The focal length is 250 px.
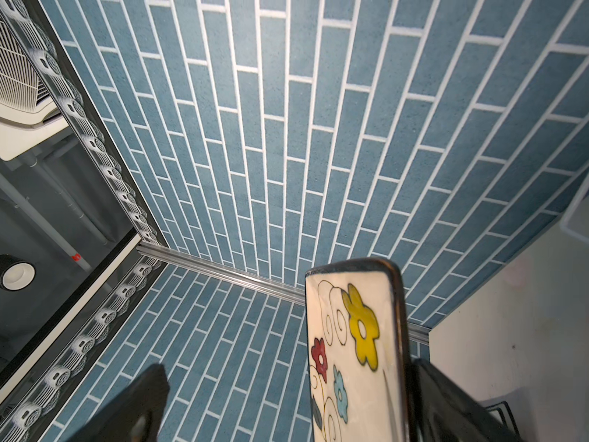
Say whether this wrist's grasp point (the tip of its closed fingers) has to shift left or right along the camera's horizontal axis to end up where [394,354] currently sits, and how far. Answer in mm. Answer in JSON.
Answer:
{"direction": "right", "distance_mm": 41}

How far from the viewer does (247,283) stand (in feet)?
2.61

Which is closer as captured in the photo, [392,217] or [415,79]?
[415,79]

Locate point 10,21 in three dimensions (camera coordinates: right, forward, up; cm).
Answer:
(-49.2, 42.8, 32.2)

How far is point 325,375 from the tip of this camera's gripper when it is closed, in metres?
0.14

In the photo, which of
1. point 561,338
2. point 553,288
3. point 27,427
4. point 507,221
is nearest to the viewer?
point 561,338

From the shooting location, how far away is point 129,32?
39.2 cm

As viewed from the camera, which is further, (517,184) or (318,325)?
(517,184)

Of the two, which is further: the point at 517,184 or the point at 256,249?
the point at 256,249

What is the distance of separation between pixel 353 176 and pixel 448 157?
0.14m

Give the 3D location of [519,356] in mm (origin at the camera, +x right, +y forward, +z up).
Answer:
(333, 375, -188)

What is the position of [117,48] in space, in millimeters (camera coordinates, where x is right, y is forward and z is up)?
(-296, 415, 268)

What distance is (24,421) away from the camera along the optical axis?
54.2 centimetres

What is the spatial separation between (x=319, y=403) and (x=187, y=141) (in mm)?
482

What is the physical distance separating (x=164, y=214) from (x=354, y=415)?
2.352 feet

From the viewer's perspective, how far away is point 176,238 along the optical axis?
79.3cm

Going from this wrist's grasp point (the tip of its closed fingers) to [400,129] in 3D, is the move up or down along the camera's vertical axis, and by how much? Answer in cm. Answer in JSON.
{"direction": "up", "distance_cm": 17.9}

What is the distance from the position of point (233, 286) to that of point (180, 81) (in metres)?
0.57

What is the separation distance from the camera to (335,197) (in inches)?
19.53

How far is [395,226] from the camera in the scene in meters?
0.50

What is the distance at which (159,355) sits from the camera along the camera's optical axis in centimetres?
65.1

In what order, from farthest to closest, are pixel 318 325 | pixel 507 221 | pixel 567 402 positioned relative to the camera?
pixel 507 221 > pixel 567 402 > pixel 318 325

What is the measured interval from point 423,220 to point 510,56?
0.811ft

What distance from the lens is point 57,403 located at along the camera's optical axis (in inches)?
22.36

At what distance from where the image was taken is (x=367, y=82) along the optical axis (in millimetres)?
351

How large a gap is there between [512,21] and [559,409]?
1.362ft

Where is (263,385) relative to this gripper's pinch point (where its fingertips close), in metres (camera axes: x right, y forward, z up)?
(-0.075, 0.527, -0.340)
